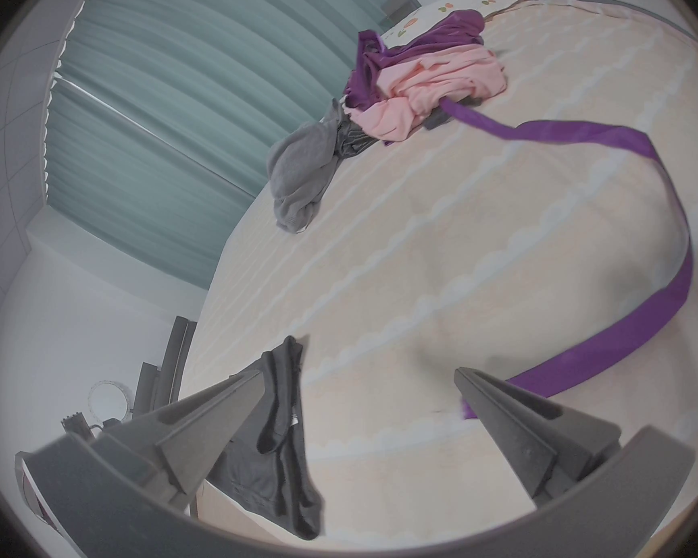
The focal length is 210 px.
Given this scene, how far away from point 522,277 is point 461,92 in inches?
8.65

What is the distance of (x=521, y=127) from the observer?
12.3cm

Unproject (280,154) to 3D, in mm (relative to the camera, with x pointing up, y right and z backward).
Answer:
(254, -143, -379)

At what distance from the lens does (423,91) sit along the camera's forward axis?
19.2cm

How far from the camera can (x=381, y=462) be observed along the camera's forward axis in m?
0.117

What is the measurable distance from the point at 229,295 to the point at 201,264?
77.64 inches

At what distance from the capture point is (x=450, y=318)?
13.0 centimetres

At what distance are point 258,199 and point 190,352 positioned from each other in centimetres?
93.3

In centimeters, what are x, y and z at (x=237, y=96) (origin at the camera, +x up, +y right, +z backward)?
(117.2, -73.4, -97.9)

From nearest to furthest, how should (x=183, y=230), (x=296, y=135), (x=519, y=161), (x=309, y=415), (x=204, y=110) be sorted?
(x=519, y=161) → (x=309, y=415) → (x=296, y=135) → (x=204, y=110) → (x=183, y=230)

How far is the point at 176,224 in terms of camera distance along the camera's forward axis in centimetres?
165.1

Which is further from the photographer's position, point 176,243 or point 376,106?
point 176,243

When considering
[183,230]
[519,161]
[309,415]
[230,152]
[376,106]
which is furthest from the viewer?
[183,230]

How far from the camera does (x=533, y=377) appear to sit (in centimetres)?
7.9

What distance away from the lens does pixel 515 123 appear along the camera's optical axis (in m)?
0.134

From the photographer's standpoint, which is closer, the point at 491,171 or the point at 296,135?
the point at 491,171

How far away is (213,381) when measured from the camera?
45.6 cm

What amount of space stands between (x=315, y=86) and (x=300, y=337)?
59.88 inches

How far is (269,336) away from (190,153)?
1729 millimetres

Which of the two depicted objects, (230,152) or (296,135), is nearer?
(296,135)

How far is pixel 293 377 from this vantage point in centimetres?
21.6

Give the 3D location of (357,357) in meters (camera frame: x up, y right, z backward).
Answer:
(-0.067, 0.007, -0.174)

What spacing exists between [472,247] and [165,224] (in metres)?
2.465
